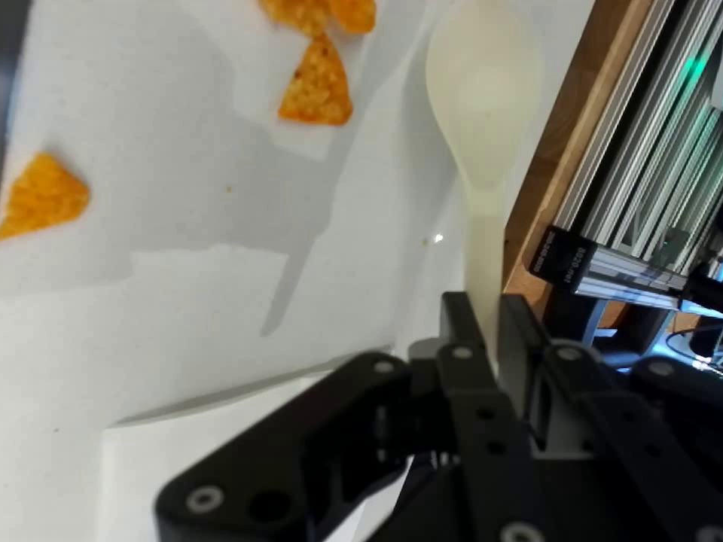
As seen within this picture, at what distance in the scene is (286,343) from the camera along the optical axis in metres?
0.194

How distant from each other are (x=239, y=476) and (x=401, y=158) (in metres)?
0.134

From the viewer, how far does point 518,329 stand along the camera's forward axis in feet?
0.473

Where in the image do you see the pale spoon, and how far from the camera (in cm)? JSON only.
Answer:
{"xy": [485, 98], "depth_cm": 17.3}

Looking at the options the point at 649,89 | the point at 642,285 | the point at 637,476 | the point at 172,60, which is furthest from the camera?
the point at 642,285

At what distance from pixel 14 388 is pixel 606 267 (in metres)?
0.366

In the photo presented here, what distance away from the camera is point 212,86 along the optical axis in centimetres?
14.0

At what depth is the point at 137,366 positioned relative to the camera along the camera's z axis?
0.158m

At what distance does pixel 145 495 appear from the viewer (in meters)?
0.178

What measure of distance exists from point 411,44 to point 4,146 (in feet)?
0.387

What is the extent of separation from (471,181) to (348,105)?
45mm

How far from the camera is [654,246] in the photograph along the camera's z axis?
0.446 metres

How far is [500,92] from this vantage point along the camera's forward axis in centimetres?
17.3

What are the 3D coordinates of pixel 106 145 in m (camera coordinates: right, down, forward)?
(-0.058, -0.029, 0.129)

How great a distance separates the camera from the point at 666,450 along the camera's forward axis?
8.7 centimetres

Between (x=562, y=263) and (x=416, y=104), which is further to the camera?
(x=562, y=263)

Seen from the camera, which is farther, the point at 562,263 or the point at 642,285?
the point at 642,285

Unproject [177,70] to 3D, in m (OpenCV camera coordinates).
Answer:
(-0.044, -0.048, 0.133)
